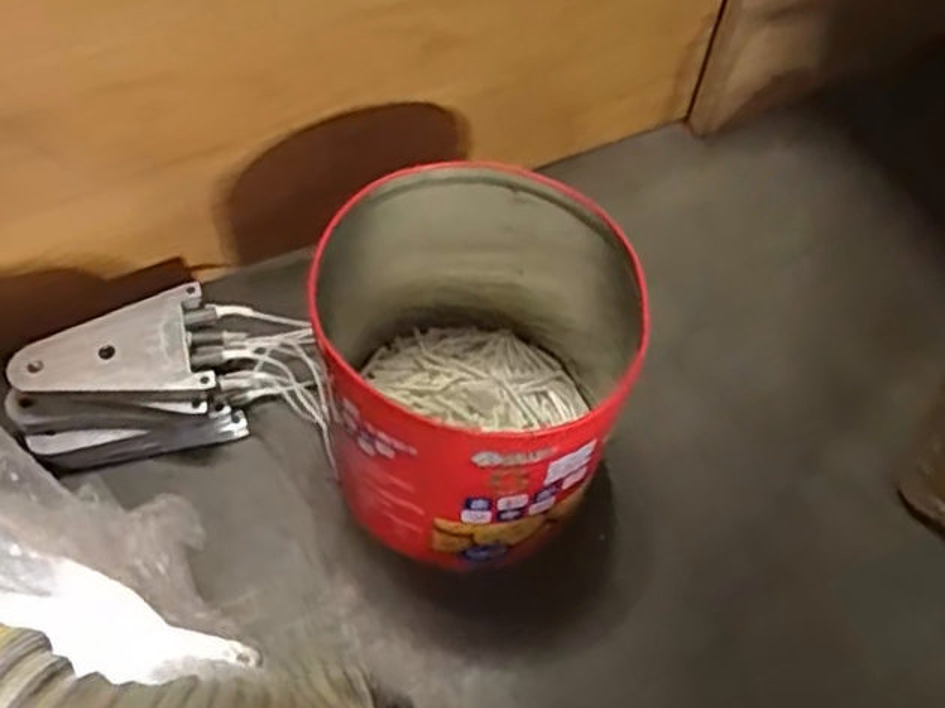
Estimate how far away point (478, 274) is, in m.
0.399
